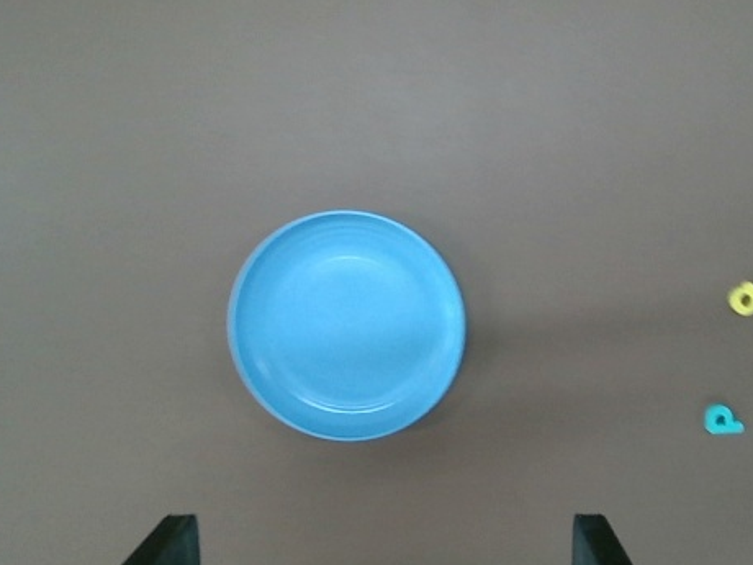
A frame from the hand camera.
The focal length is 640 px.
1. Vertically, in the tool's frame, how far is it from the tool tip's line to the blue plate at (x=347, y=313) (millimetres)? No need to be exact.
up by 7
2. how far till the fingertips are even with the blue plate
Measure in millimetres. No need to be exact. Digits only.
387
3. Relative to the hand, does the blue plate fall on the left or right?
left
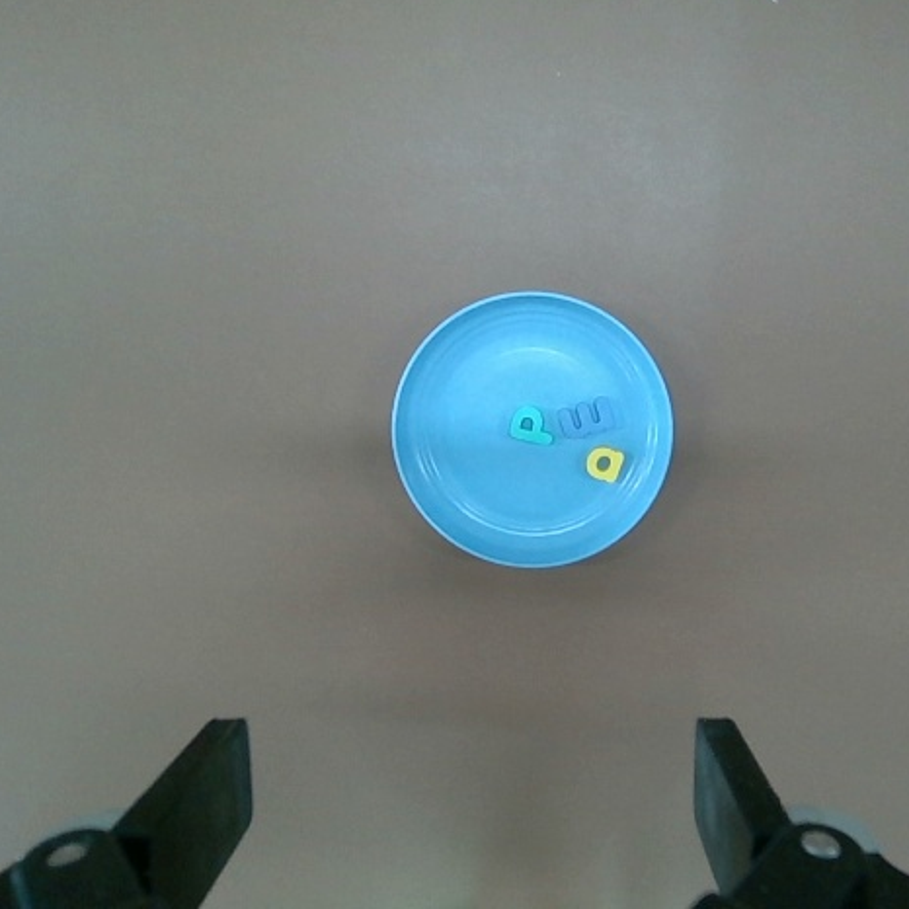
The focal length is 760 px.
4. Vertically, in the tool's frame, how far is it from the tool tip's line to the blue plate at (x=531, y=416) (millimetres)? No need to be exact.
up by 52
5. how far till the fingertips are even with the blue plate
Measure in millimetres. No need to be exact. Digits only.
383
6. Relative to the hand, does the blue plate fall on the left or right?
right
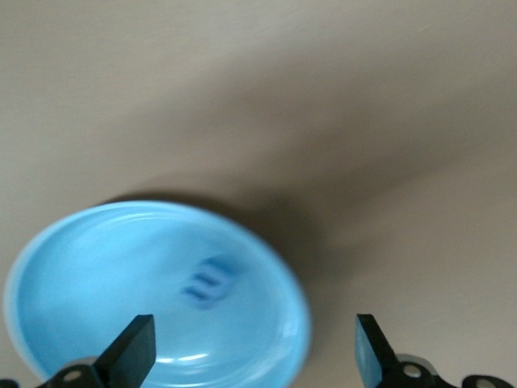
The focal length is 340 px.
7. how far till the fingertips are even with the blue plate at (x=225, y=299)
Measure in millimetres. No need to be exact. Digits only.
75
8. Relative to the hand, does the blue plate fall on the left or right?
left
